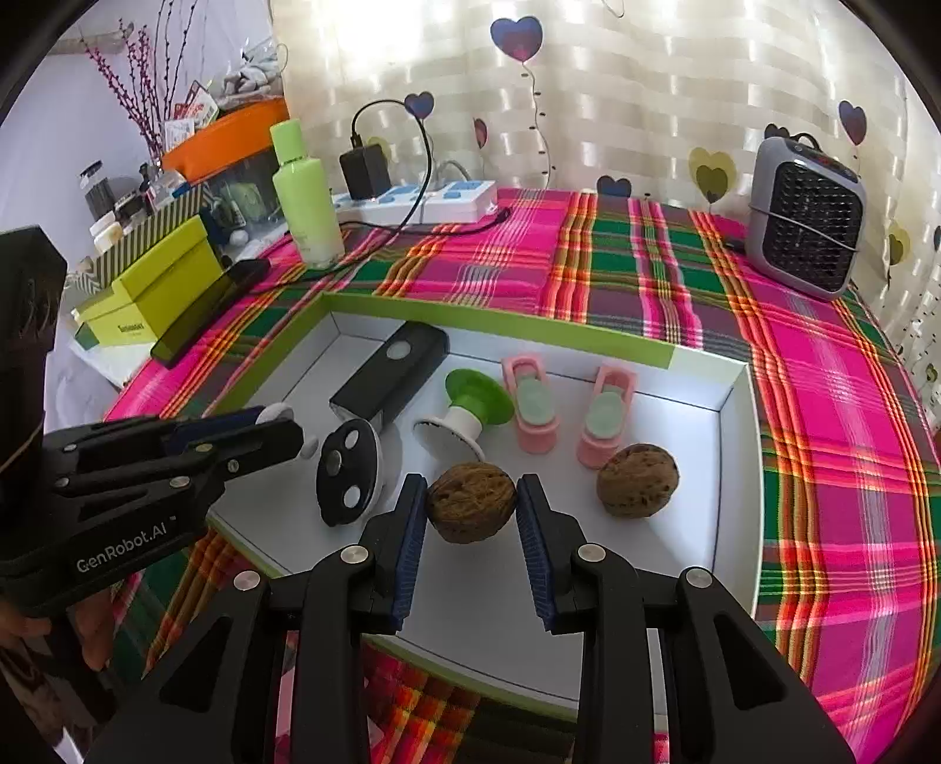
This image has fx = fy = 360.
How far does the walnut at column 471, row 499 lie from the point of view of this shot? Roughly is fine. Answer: Close to 11 cm.
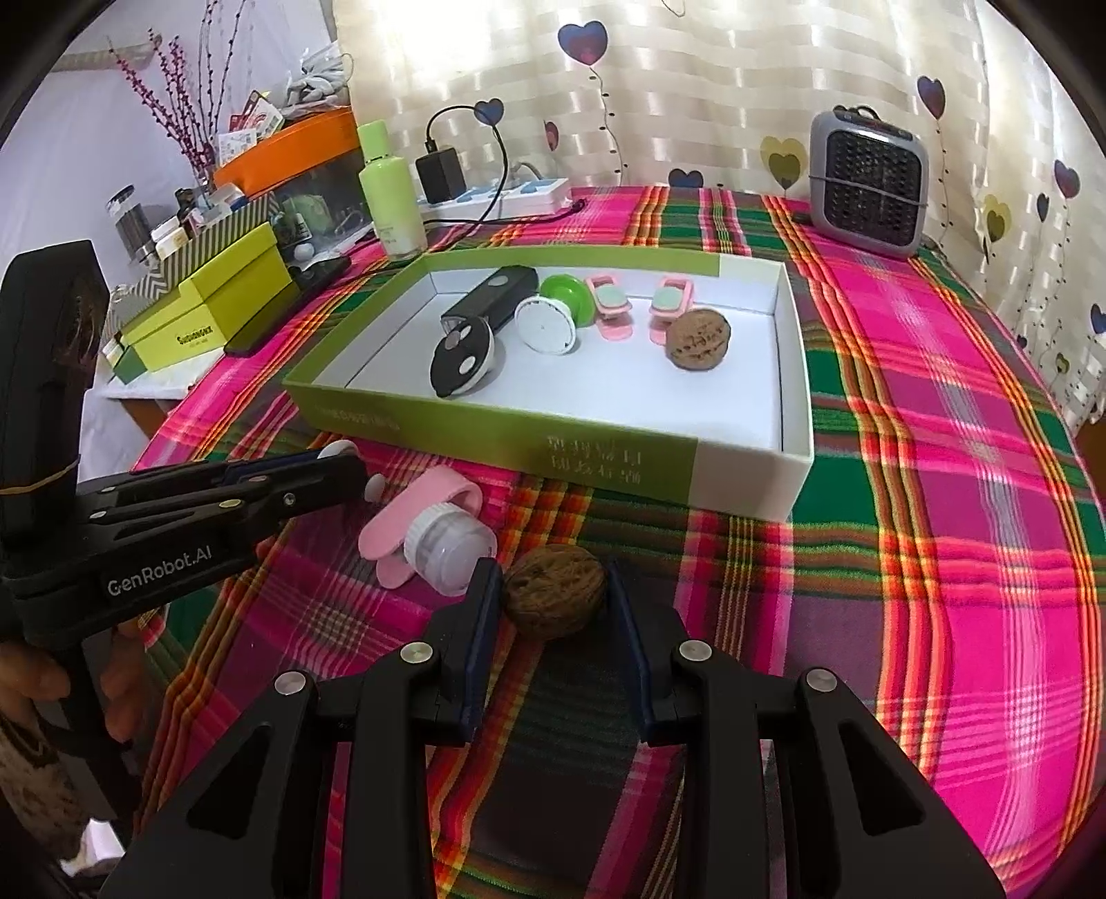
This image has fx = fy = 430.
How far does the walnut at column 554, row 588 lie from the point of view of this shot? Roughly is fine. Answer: Close to 11 cm.
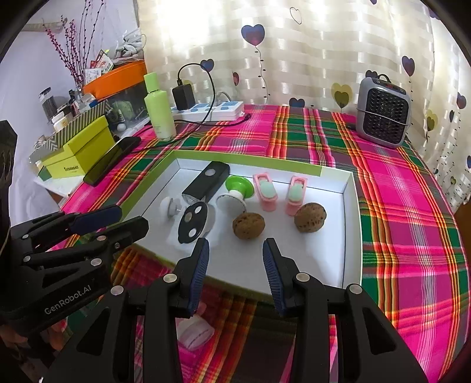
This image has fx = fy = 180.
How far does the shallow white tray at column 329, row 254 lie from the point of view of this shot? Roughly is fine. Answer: Close to 15 cm.
